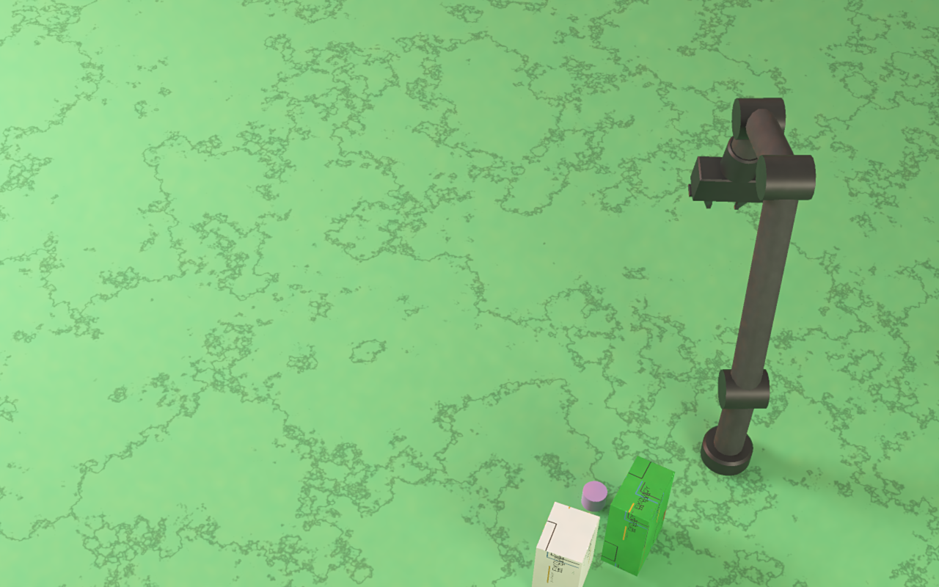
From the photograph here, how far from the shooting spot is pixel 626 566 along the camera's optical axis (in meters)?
2.180

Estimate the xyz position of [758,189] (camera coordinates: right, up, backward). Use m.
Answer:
(0.380, 0.136, -1.957)

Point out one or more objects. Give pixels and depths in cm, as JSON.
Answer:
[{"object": "box", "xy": [565, 548], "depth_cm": 207.6}]

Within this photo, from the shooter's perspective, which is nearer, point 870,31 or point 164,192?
point 164,192

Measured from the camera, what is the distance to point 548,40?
2.976 meters

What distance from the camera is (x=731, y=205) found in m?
2.689

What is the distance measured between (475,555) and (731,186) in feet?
2.202

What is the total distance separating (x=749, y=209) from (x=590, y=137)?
1.083ft

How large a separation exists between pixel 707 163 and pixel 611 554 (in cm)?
60.0

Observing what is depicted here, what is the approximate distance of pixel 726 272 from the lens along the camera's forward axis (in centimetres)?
258.3

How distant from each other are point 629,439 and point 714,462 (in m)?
0.140

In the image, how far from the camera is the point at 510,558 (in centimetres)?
220.1

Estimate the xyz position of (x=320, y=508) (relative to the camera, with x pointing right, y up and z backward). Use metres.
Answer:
(-0.225, -0.325, -2.248)

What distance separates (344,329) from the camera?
8.128 ft

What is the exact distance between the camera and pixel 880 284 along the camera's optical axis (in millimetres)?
2575

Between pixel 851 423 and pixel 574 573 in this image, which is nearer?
pixel 574 573

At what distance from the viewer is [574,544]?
2.081m

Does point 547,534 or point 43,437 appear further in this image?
point 43,437
